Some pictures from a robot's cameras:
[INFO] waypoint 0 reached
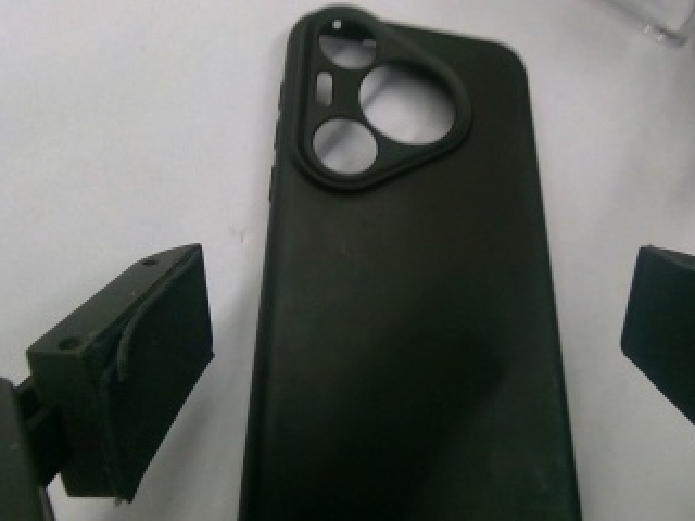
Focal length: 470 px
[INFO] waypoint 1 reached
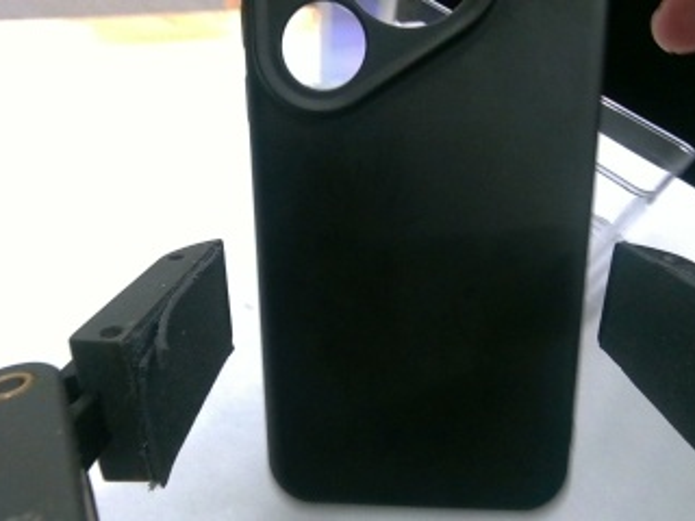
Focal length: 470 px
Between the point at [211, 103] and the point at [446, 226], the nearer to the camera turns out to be the point at [446, 226].
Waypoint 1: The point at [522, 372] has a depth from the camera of 104 millimeters.
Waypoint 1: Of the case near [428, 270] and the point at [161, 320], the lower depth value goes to the point at [161, 320].
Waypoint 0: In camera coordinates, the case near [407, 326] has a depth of 115 millimeters.
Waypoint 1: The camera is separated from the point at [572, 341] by 100 millimeters.
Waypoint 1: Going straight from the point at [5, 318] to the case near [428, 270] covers 179 millimeters.
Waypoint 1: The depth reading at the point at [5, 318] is 192 millimeters.
